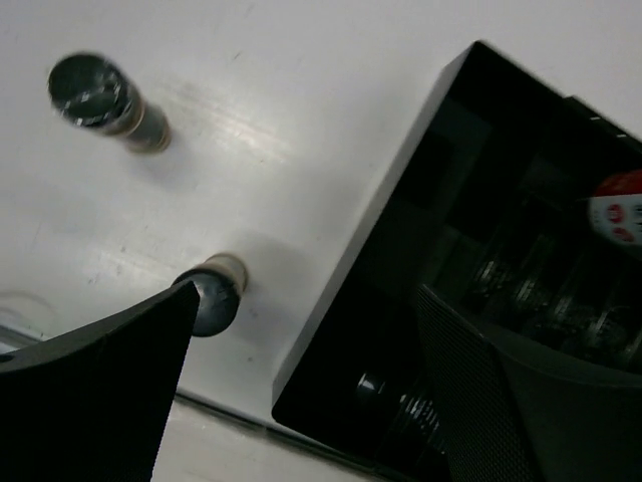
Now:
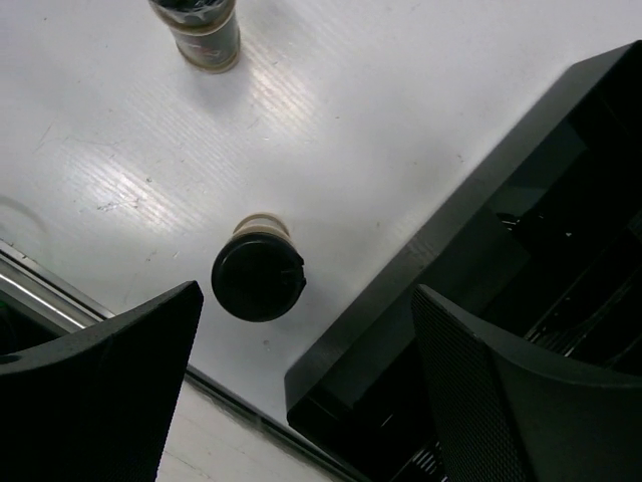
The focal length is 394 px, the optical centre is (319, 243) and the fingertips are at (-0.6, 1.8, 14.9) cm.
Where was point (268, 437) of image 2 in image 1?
[274, 442]
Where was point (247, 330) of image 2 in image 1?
[230, 352]
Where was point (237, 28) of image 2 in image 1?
[160, 116]
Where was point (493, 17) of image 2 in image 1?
[367, 51]
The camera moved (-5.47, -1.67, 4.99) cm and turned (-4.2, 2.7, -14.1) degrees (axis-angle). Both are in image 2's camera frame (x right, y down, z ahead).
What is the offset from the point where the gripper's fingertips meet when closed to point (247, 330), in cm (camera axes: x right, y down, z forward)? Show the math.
Same point in image 1: (230, 352)
Lens distortion: small
With the camera's turn undone = (230, 352) rotated by (4.2, -2.7, 14.1) degrees = (192, 296)
Disparity in x = 192 - 247 = -55 px
Pixels from centre = 192 - 319 = -127 px
Depth = (focal length * move right - pixels from centre * move ahead) / disparity = (394 * (-5.47) - (-127) * 4.99) / (-55) = (-2155.18 - (-633.73)) / (-55) = -1521.45 / (-55) = 27.7 cm
Right of the camera = (x - centre x) * depth / focal length = (247 - 319) * 27.7 / 394 = -5.1 cm
Down from the camera = (y - centre y) * depth / focal length = (330 - 243) * 27.7 / 394 = 6.1 cm
From the fingertips = (right, down, depth) - fingertips = (-5.1, 6.1, 27.7) - (-0.6, 1.8, 14.9) = (-4.5, 4.3, 12.8) cm
Would closing now pinch that exact spot? no
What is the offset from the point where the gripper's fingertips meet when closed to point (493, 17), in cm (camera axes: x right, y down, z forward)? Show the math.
Same point in image 1: (367, 51)
Lens distortion: small
With the camera's turn undone = (367, 51) rotated by (4.2, -2.7, 14.1) degrees = (400, 32)
Disparity in x = 400 - 493 = -93 px
Pixels from centre = 400 - 319 = 81 px
Depth = (focal length * move right - pixels from centre * move ahead) / disparity = (394 * (-5.47) - 81 * 4.99) / (-93) = (-2155.18 - 404.19) / (-93) = -2559.37 / (-93) = 27.5 cm
Right of the camera ~ 12.3 cm
Down from the camera ~ -16.0 cm
From the fingertips = (right, down, depth) - fingertips = (12.3, -16.0, 27.5) - (-0.6, 1.8, 14.9) = (12.9, -17.8, 12.6) cm
Would closing now pinch that exact spot? no
